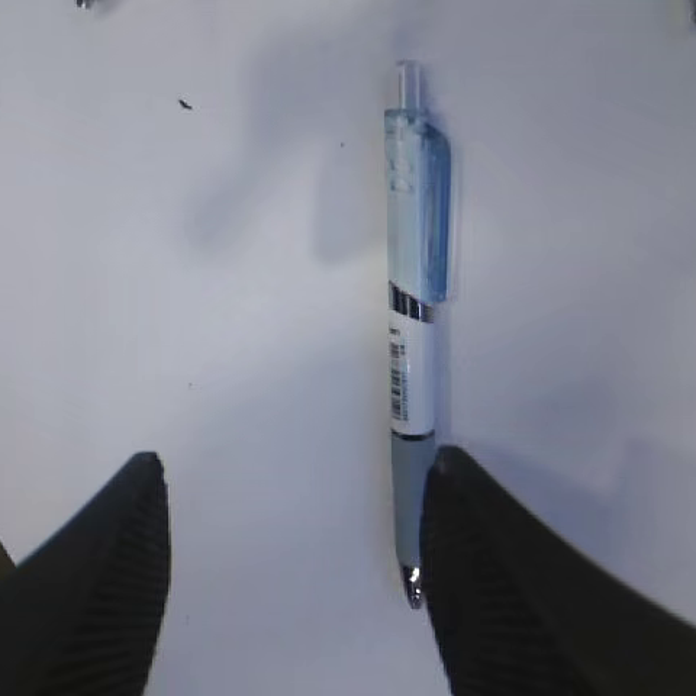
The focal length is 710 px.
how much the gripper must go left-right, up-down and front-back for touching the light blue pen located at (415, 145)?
right: 3.2 centimetres, up: 4.0 centimetres, forward: 7.3 centimetres
